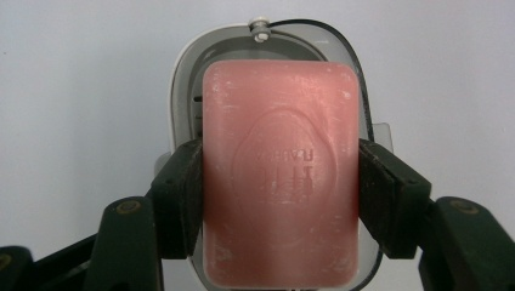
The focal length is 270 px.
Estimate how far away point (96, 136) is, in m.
0.159
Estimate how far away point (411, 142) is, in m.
0.167
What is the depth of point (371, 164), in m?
0.080
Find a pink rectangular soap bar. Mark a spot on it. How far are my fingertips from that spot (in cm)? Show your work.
Where the fingertips would meet: pixel (277, 160), depth ≈ 11.2 cm
Pink rectangular soap bar: pixel (279, 137), depth ≈ 8.2 cm
Forward = object depth − fingertip depth = 8.2 − 11.2 = -3.0 cm
Right of the fingertips ≈ -0.2 cm
Down from the fingertips ≈ -0.9 cm
Straight-line distance = √(forward² + right² + down²) = √((-3.0)² + (-0.2)² + (-0.9)²) = 3.1 cm
